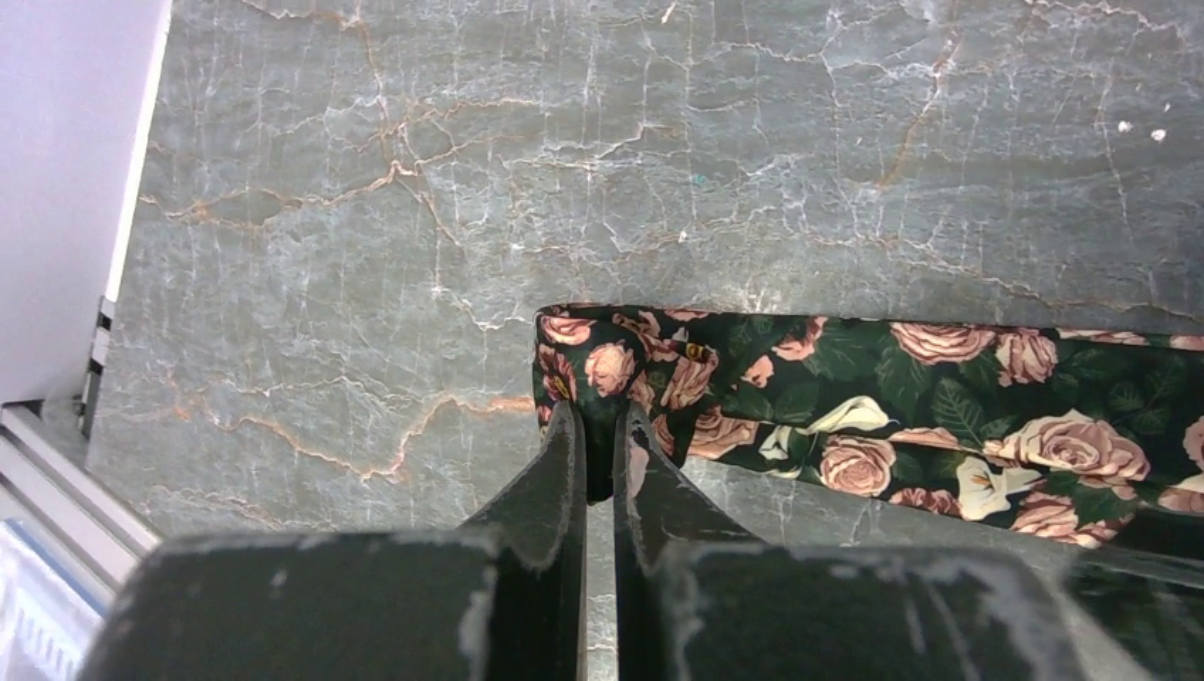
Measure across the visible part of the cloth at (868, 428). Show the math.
Actual span ~ 4.9 cm
Edges: (865, 495), (874, 321)
Apparent span = sqrt((874 - 865)**2 + (495 - 321)**2) = 174 px
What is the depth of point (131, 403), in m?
0.324
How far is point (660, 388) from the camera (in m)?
0.156
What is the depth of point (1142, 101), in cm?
14.9
